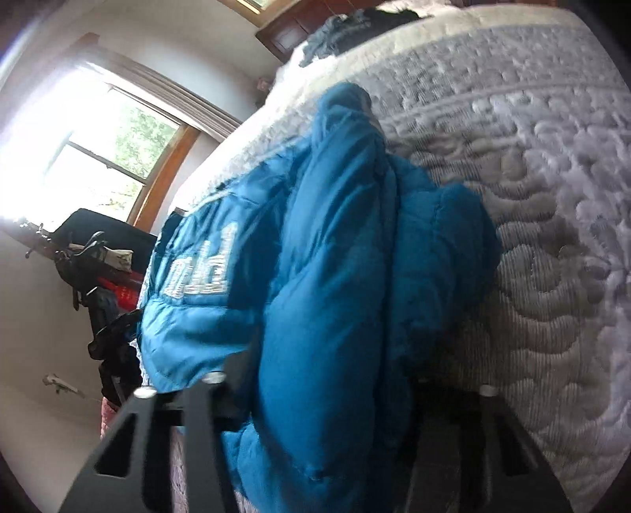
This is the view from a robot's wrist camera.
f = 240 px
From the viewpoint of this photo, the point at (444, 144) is 13.6 cm away.
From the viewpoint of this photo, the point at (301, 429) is 6.1 cm away.
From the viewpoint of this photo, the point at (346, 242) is 7.9 cm away.
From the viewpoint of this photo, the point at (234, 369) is 7.9 cm away.
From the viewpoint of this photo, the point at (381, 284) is 7.4 cm away.
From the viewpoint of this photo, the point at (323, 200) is 9.0 cm away.
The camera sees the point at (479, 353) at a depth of 8.9 cm.
